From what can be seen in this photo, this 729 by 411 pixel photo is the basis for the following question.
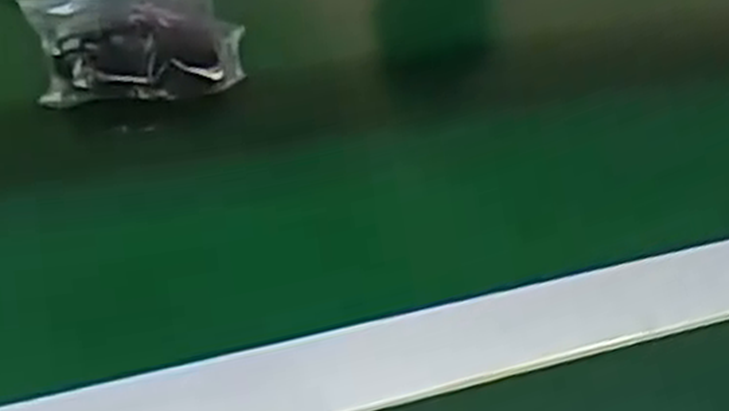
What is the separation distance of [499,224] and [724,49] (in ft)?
1.142

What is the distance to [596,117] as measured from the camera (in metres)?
1.169

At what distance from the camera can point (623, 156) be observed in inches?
44.75

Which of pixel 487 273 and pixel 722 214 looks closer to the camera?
pixel 722 214

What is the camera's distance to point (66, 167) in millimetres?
888

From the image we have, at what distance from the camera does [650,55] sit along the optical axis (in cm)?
112.5

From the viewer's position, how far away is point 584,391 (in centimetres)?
71.7

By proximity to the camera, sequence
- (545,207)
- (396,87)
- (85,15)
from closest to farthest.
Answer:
(85,15) < (545,207) < (396,87)

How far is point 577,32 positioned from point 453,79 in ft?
0.568

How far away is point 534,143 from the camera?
1224 millimetres

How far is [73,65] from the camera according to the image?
62.6 cm

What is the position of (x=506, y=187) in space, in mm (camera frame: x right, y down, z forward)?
(177, -23, 1248)

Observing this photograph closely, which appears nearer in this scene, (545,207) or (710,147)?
(710,147)

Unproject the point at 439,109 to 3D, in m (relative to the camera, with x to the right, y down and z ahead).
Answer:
(0.097, -0.123, 1.298)

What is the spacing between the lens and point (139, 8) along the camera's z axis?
0.646m

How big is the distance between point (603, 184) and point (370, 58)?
1.299 feet

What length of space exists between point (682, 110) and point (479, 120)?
0.280 m

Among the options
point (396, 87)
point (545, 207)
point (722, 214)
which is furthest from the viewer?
point (396, 87)

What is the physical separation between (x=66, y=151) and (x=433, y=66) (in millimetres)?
560

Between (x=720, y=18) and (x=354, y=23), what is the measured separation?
19.58 inches

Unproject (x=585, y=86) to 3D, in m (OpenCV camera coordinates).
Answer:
(0.262, -0.141, 1.184)

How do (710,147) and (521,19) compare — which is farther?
(521,19)

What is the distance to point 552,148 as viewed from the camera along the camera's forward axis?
1.209 meters
